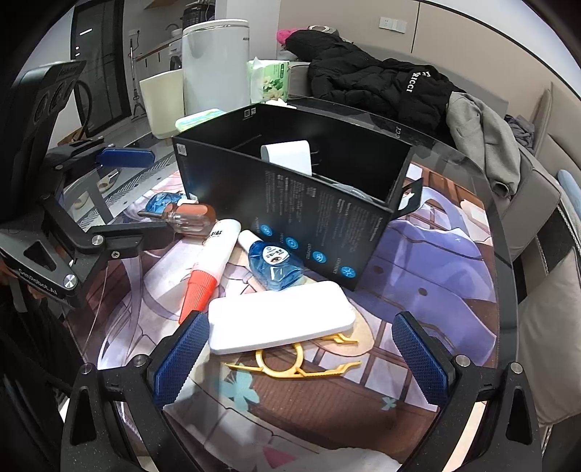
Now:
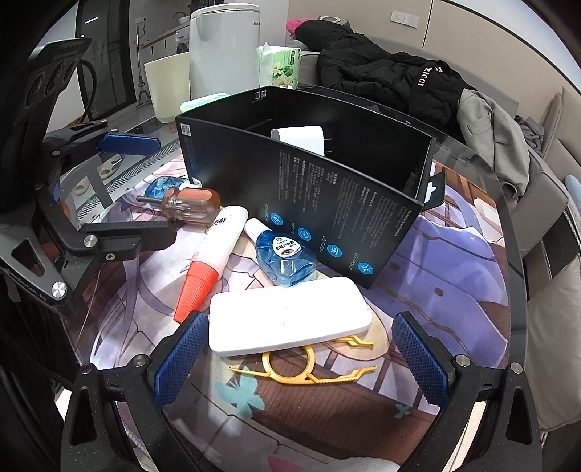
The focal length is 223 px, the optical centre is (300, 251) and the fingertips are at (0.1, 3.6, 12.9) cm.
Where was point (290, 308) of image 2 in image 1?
[281, 309]
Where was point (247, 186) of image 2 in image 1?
[239, 200]
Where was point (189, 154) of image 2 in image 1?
[186, 172]
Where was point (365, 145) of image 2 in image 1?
[349, 157]
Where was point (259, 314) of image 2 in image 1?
[252, 315]
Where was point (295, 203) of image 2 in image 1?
[282, 215]
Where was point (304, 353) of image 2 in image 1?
[294, 350]
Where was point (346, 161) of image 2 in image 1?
[331, 173]
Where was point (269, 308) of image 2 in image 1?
[262, 310]
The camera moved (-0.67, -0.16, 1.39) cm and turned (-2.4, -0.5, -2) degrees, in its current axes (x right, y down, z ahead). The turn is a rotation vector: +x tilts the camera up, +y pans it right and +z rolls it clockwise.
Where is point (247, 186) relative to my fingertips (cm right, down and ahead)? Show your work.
Match in image 1: (239, 200)
Lens distortion: small
Without the rotation = (239, 200) rotated by (2.4, 0.5, 2) degrees = (242, 188)
Parallax in x = 242 - 247 = -5 px, too small to triangulate
Depth ≈ 13.9 cm
Right of the camera ≈ -3.5 cm
Down from the camera ≈ -4.3 cm
From the fingertips = (right, down, depth) - fingertips = (-3.5, -4.3, 13.9) - (0.1, 3.6, 12.9) = (-3.6, -7.9, 1.0) cm
Between the fingers? no
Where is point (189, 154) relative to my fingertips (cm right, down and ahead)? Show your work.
Match in image 1: (186, 172)
Lens distortion: too large to triangulate
Depth ≈ 15.0 cm
Right of the camera ≈ -8.9 cm
Down from the camera ≈ -7.8 cm
From the fingertips = (right, down, depth) - fingertips = (-8.9, -7.8, 15.0) - (0.1, 3.6, 12.9) = (-9.0, -11.4, 2.1) cm
Between the fingers? no
